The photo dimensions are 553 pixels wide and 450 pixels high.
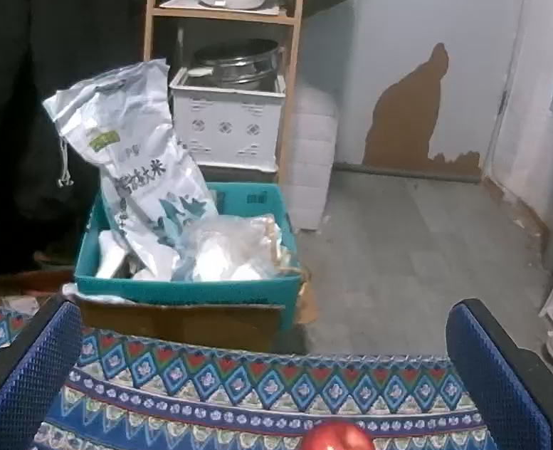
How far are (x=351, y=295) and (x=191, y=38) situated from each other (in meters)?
0.80

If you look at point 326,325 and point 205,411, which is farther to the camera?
point 326,325

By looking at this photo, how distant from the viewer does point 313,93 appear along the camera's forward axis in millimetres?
1143

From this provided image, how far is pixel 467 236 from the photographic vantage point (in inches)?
58.05

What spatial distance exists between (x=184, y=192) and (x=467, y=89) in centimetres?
136.6

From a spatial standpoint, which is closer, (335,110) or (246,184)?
(246,184)

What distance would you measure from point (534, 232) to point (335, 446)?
4.917 ft

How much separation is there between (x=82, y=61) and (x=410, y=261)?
1.08m

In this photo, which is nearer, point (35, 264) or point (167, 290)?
point (167, 290)

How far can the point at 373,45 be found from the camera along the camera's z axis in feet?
4.99

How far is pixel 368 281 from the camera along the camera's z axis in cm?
122.7

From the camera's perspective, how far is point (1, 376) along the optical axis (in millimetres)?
72

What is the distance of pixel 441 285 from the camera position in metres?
1.24

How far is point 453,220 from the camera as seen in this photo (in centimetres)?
156.2

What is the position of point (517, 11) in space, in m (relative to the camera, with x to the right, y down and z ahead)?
(0.985, -0.832, 1.428)

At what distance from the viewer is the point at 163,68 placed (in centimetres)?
68.6

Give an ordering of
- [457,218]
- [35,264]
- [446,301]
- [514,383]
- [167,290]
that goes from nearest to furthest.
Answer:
[514,383], [167,290], [35,264], [446,301], [457,218]

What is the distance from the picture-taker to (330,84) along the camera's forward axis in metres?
1.13

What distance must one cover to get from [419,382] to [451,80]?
1.45m

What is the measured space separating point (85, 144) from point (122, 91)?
11.5cm

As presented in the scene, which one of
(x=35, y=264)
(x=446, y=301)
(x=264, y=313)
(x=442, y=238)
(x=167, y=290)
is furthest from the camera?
(x=442, y=238)

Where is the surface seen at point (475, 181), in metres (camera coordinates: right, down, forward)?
(0.901, -0.178, 1.836)

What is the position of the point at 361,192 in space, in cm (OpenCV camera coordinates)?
(32.8, -12.2, 166.5)
